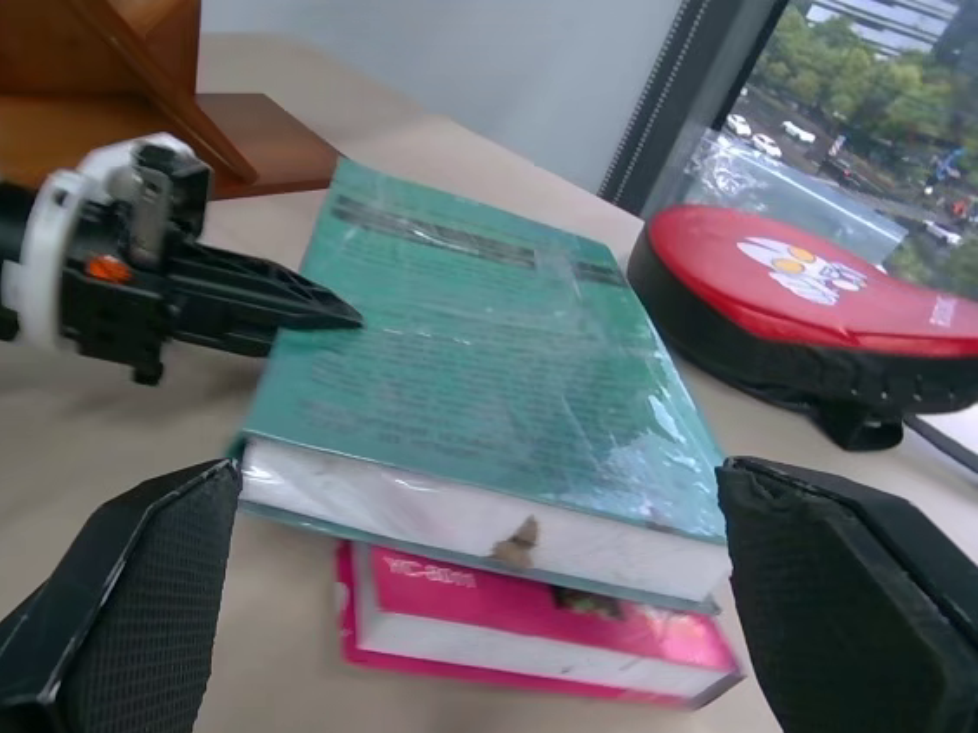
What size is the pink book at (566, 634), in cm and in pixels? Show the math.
True span: about 14.1 cm
Opposite edges: (341, 602), (736, 659)
Apparent span = sqrt((736 - 341)^2 + (659 - 602)^2) = 399 px
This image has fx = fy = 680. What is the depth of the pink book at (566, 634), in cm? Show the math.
Depth = focal length * true span / apparent span = 680 * 14.1 / 399 = 24.0 cm
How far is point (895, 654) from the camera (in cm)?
6.2
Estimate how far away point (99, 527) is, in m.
0.073
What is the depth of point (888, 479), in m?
0.434
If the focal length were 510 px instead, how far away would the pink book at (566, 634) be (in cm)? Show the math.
Depth = focal length * true span / apparent span = 510 * 14.1 / 399 = 18.0 cm
